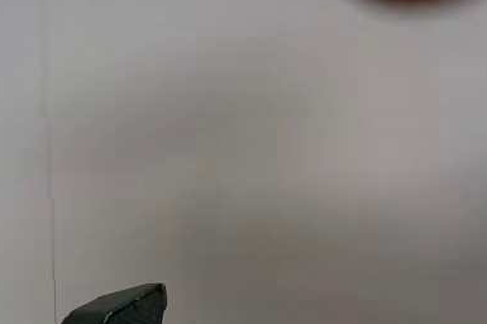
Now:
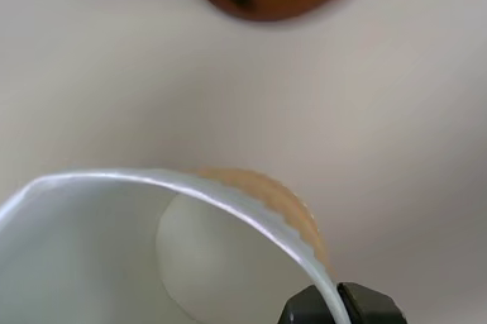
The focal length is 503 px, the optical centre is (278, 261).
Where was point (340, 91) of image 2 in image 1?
[417, 65]
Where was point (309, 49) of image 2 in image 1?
[398, 18]
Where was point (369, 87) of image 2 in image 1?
[447, 69]
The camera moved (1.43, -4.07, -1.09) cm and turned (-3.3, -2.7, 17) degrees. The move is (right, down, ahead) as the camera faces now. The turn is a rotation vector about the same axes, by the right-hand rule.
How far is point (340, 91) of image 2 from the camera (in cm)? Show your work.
Match in image 1: (417, 65)
Lens distortion: small
With the camera's turn undone = (417, 65) rotated by (3.3, 2.7, -17) degrees = (376, -9)
Parallax in y = -9 - 91 = -100 px
Pixels from centre = -9 - 261 = -270 px
Depth = (focal length * move down - pixels from centre * move ahead) / parallax = (503 * (-4.07) - (-270) * (-1.09)) / (-100) = (-2047.21 - 294.3) / (-100) = -2341.51 / (-100) = 23.4 cm
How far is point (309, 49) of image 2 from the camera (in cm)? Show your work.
Match in image 1: (398, 18)
Lens distortion: small
With the camera's turn undone = (398, 18) rotated by (3.3, 2.7, -17) degrees = (343, -50)
Parallax in y = -50 - 49 = -99 px
Pixels from centre = -50 - 261 = -311 px
Depth = (focal length * move down - pixels from centre * move ahead) / parallax = (503 * (-4.07) - (-311) * (-1.09)) / (-99) = (-2047.21 - 338.99) / (-99) = -2386.2 / (-99) = 24.1 cm
